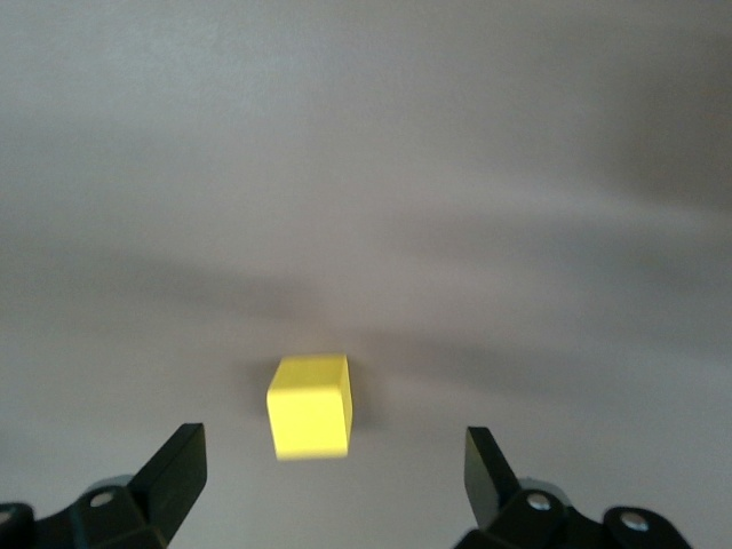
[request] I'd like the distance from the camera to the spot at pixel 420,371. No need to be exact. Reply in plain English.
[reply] The estimated depth of the spot at pixel 420,371 from the camera is 33 cm.
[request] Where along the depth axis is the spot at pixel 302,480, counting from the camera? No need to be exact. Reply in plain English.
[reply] Seen from the camera, the spot at pixel 302,480 lies at a depth of 36 cm.
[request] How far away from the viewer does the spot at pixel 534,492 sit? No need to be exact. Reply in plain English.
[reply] The camera is separated from the spot at pixel 534,492 by 11 cm.
